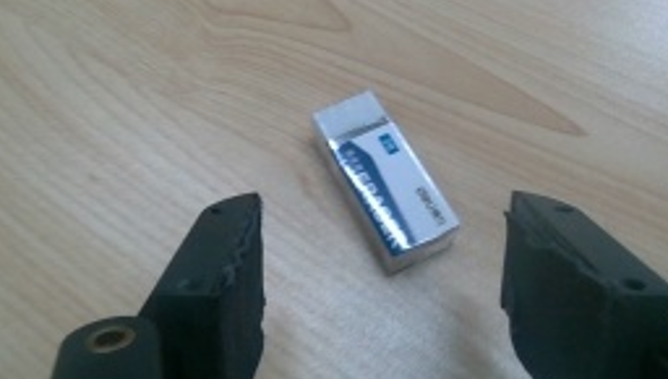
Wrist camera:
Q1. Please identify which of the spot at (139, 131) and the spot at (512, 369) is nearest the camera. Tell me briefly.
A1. The spot at (512, 369) is in front.

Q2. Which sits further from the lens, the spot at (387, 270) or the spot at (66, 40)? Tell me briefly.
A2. Probably the spot at (66, 40).

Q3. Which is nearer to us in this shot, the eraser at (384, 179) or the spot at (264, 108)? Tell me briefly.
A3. The eraser at (384, 179) is the nearer one.

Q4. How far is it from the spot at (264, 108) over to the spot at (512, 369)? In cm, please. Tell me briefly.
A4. Roughly 9.1 centimeters.

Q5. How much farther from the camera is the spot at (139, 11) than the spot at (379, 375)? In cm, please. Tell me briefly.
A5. The spot at (139, 11) is 5.3 centimeters farther back.

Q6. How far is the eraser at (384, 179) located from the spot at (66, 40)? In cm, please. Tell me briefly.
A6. Estimated: 10.8 centimeters.

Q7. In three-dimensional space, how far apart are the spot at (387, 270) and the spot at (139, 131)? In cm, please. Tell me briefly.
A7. Somewhere around 7.6 centimeters.

